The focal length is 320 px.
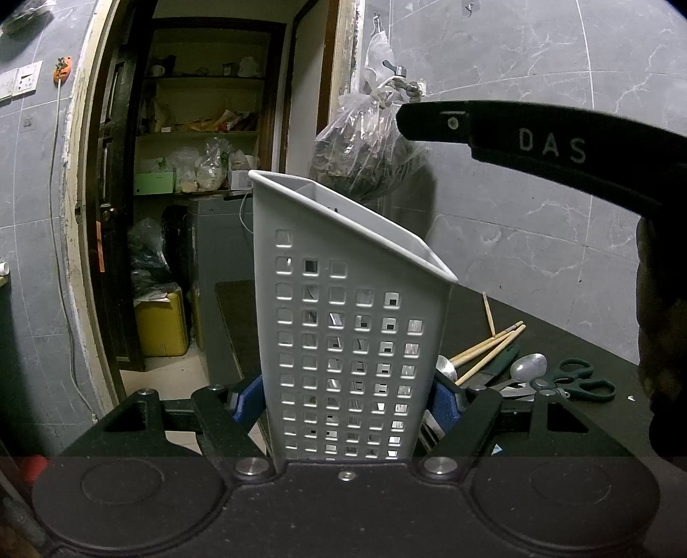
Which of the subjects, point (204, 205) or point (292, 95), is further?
point (292, 95)

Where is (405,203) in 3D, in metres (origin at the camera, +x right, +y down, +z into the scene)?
(0.147, -0.242, 0.790)

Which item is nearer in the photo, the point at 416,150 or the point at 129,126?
the point at 416,150

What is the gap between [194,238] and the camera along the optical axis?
3.596 feet

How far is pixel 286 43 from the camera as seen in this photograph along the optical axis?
1.55 meters

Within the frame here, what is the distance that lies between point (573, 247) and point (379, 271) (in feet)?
1.56

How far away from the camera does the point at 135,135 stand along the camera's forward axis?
54.88 inches

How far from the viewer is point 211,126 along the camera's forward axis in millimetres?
1623

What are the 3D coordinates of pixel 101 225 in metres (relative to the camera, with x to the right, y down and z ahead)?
(-1.126, -0.329, 1.121)

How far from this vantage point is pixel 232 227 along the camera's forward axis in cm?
107.1

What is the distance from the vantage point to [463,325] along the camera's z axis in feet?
1.44

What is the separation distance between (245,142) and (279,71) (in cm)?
52.2

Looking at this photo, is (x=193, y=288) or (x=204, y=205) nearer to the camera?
(x=204, y=205)

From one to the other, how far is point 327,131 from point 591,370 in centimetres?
57.4

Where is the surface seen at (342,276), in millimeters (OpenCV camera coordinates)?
(-2, -7, 104)

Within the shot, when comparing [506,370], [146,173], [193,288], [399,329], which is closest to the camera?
[399,329]

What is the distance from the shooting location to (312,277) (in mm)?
105

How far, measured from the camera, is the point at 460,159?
1.990ft

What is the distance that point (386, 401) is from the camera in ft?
0.39

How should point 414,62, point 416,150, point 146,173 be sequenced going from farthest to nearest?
point 146,173
point 414,62
point 416,150

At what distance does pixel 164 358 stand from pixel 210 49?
194.3 cm

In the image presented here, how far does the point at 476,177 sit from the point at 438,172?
0.12 metres

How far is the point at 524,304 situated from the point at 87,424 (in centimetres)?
117.1
